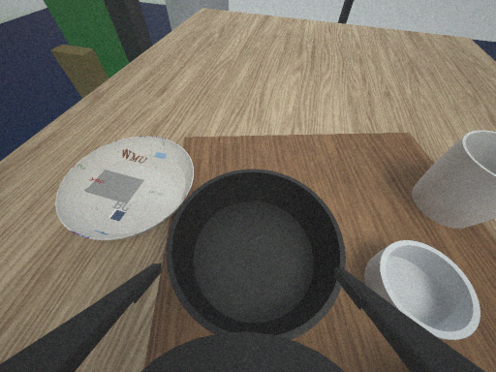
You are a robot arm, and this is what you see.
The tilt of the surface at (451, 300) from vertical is 3°.
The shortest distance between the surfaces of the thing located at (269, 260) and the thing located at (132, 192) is 1.7 centimetres.
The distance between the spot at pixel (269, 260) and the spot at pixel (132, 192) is 17.5 centimetres.
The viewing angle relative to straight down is 36°.
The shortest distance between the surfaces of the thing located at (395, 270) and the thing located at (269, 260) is 3.6 centimetres.
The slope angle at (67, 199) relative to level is 59°.
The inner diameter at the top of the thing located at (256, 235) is 13.5 centimetres.
